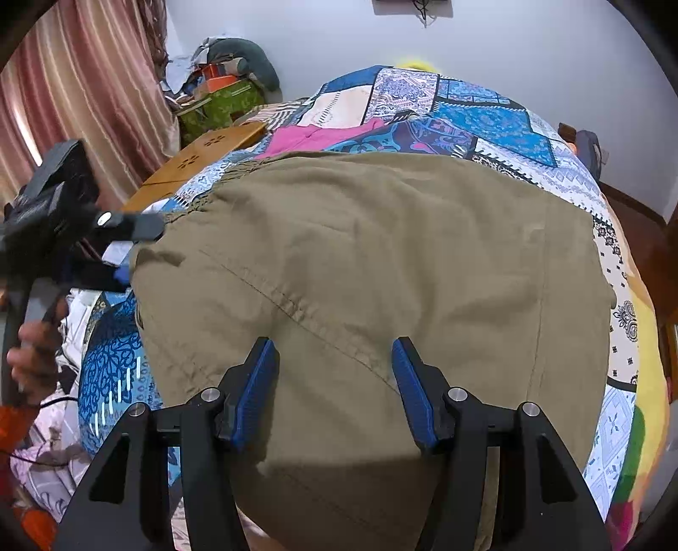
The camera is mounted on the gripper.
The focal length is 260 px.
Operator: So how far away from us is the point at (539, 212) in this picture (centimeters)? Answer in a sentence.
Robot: The point at (539, 212) sits about 17.3 cm away.
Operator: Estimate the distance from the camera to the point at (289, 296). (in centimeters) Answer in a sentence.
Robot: It's roughly 13.5 cm from the lens.
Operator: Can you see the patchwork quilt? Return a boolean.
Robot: True
